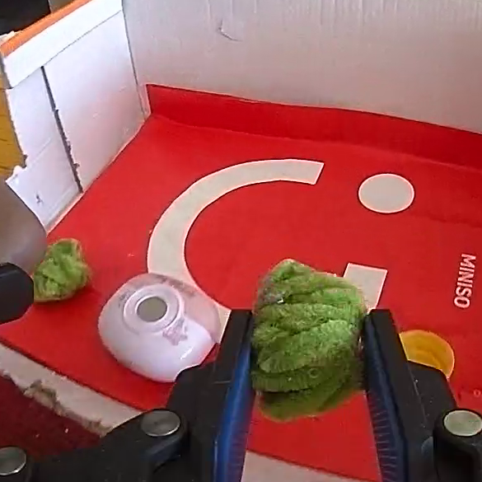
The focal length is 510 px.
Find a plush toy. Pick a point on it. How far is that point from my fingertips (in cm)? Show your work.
Where the fingertips would meet: pixel (311, 336), depth ≈ 12.9 cm
Plush toy: pixel (308, 311), depth ≈ 10.8 cm
Forward = object depth - fingertip depth = 10.8 - 12.9 = -2.1 cm
Right of the fingertips ≈ -0.1 cm
Down from the fingertips ≈ -1.1 cm
Total distance = √(forward² + right² + down²) = √((-2.1)² + (-0.1)² + (-1.1)²) = 2.4 cm
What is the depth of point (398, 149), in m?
0.31
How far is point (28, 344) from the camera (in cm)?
21.4
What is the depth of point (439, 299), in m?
0.24
